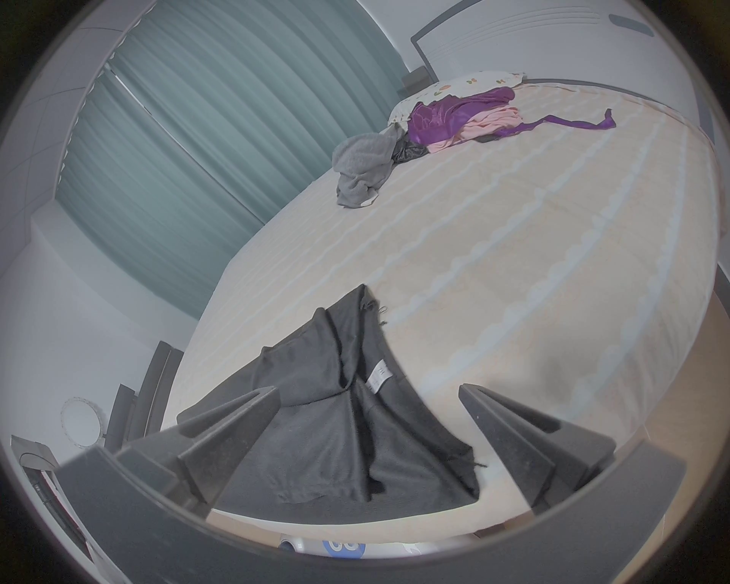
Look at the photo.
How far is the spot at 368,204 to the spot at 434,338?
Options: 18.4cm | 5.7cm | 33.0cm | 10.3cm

33.0cm

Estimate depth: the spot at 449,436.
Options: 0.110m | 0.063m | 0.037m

0.110m

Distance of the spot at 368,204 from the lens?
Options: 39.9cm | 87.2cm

39.9cm

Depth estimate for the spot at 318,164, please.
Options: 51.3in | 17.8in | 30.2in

51.3in

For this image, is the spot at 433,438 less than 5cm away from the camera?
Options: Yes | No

No

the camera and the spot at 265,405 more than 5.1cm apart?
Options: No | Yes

Yes

